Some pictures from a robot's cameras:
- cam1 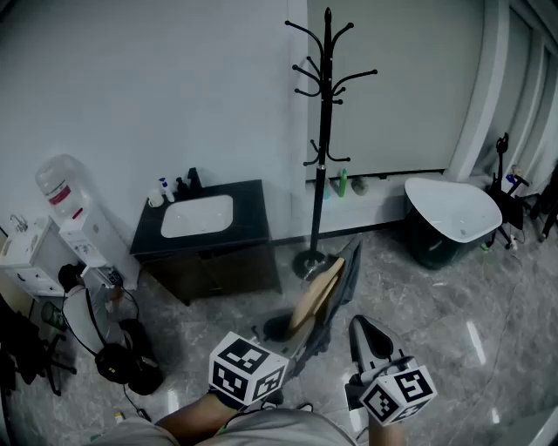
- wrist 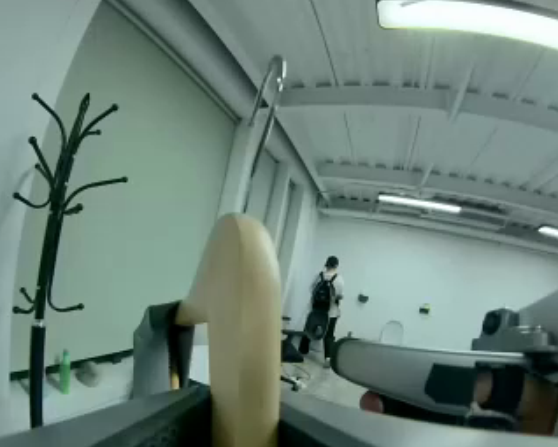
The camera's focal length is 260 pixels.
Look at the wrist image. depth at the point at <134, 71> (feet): 4.3
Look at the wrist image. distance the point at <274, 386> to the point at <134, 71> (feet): 5.8
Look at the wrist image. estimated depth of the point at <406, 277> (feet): 14.9
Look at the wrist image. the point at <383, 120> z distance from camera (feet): 8.7
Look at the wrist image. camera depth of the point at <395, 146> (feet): 10.1
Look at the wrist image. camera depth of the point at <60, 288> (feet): 3.3
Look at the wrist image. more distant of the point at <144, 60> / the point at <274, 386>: point at <144, 60>
